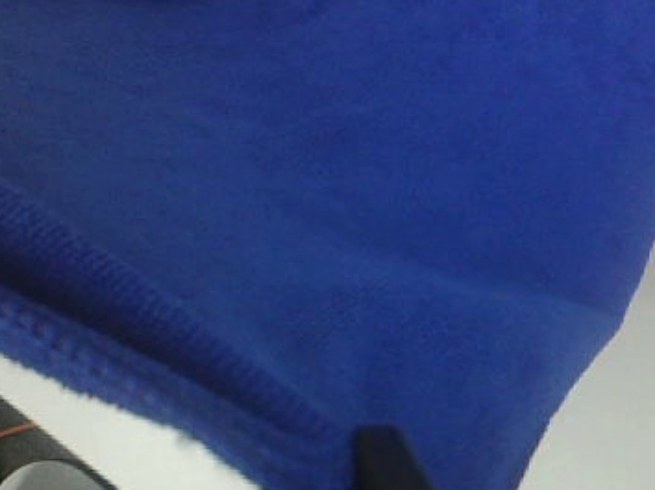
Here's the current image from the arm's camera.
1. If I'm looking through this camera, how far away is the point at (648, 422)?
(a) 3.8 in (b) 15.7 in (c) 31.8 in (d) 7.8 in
(b)
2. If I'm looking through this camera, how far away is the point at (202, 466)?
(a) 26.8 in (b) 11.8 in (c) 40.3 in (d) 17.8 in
(d)
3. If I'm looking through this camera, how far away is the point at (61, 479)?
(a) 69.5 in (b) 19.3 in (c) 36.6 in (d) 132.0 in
(c)
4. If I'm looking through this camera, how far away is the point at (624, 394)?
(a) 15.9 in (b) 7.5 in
(a)
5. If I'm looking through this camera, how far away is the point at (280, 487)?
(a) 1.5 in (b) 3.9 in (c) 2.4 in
(b)
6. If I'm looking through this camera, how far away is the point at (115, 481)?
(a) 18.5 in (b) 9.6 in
(a)
